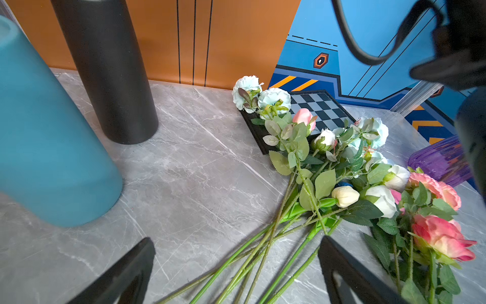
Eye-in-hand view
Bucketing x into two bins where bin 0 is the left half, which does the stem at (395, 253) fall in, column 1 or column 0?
Column 1.

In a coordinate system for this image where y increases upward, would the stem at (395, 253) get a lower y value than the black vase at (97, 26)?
Yes.

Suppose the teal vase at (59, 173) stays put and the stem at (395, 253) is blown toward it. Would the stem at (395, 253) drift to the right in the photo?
No.

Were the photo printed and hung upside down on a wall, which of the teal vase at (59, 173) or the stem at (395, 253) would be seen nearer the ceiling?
The stem.

